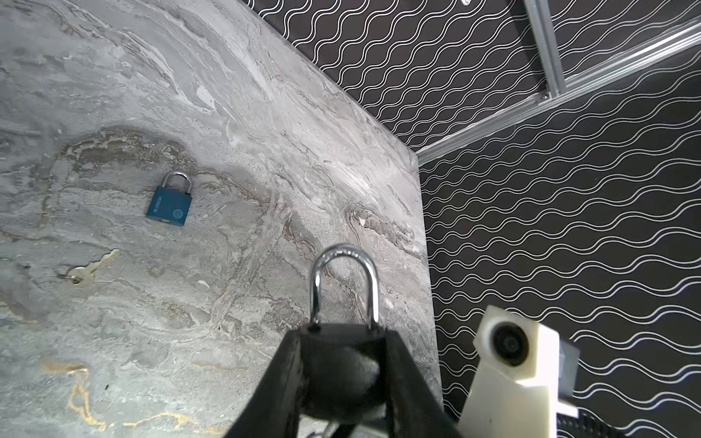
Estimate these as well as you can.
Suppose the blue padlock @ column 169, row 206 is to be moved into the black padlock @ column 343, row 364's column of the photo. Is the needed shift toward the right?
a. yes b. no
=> a.
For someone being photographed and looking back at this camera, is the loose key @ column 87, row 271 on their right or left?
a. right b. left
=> a.
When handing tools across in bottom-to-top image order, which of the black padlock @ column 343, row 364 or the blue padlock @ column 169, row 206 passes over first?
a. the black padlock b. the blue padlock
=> a.
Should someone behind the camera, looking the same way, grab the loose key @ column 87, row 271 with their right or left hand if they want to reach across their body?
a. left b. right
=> b.
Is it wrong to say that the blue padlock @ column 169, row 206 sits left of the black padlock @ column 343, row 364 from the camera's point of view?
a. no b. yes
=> a.
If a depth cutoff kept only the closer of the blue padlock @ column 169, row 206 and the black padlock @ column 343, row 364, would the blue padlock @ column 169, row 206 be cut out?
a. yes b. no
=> a.
